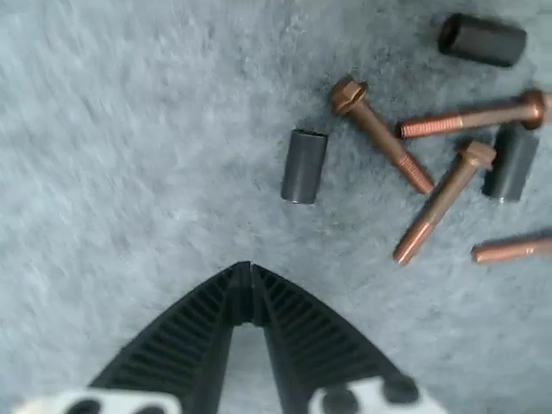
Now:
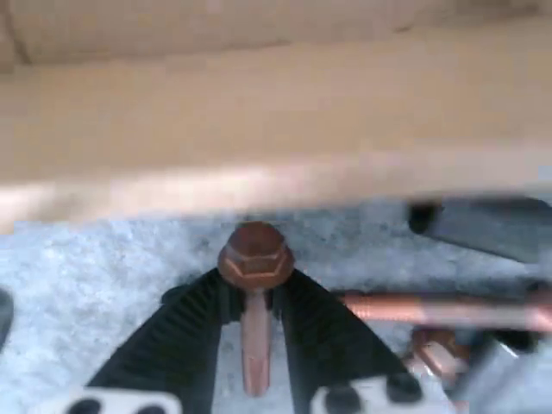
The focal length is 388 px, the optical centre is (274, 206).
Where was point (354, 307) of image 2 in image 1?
[416, 124]
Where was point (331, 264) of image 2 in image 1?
[397, 101]
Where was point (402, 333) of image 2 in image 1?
[446, 155]
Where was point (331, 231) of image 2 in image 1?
[396, 74]
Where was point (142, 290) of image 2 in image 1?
[271, 139]
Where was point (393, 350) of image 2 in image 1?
[441, 173]
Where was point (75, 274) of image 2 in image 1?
[225, 131]
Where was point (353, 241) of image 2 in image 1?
[410, 80]
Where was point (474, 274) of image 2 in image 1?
[485, 98]
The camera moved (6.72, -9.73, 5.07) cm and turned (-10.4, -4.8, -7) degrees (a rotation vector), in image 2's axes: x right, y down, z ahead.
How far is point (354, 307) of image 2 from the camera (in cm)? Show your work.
In image 1: (416, 124)
Lens distortion: small
Without the rotation = (416, 124) rotated by (10.4, 4.8, 7) degrees = (478, 64)
Shift in y = 64 - 307 = -243 px
Pixels from centre = 64 - 206 = -142 px
Depth = (focal length · move down - pixels from centre · move ahead) / shift = (388 · (-9.73) - (-142) · 5.07) / (-243) = (-3775.24 - (-719.94)) / (-243) = -3055.3 / (-243) = 12.6 cm
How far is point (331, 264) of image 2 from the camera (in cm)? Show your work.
In image 1: (397, 101)
Lens distortion: small
Without the rotation = (397, 101) rotated by (10.4, 4.8, 7) degrees = (461, 36)
Shift in y = 36 - 264 = -228 px
Pixels from centre = 36 - 206 = -170 px
Depth = (focal length · move down - pixels from centre · move ahead) / shift = (388 · (-9.73) - (-170) · 5.07) / (-228) = (-3775.24 - (-861.9)) / (-228) = -2913.34 / (-228) = 12.8 cm
